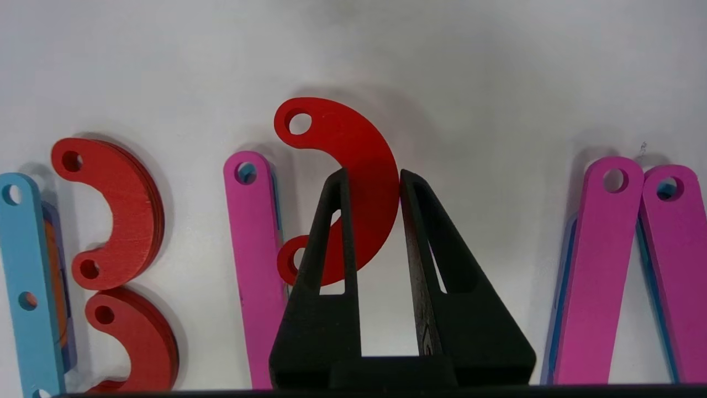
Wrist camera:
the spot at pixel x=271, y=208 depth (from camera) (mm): 153
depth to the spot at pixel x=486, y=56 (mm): 144
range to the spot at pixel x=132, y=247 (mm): 161
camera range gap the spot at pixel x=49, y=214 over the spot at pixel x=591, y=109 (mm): 24
